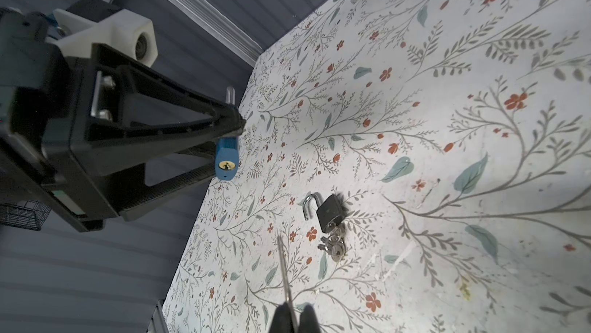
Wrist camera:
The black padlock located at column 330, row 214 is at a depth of 266 mm.
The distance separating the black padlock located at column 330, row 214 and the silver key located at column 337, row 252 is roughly 38 mm.
